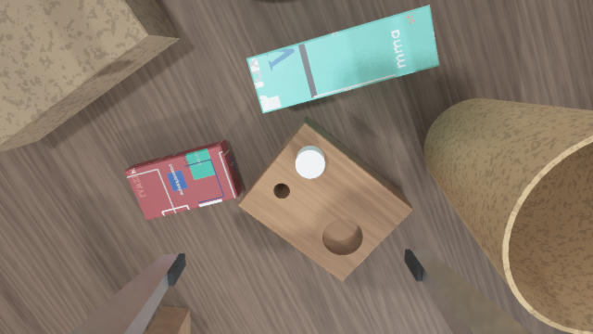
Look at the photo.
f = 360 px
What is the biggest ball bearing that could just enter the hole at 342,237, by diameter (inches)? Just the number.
0.9
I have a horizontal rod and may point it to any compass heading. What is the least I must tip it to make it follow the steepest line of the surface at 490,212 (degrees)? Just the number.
87
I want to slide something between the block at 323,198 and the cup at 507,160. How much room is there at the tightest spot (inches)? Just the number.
0.7
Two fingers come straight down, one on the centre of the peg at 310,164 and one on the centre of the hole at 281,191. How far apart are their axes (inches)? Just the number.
1.0
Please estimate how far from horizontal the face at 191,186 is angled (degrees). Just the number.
0
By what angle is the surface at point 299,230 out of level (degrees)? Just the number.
0
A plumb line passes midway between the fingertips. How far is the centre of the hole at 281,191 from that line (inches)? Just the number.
0.7
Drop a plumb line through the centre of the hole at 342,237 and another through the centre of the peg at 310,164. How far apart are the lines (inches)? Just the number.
2.0
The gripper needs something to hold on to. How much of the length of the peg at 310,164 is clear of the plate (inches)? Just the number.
0.4
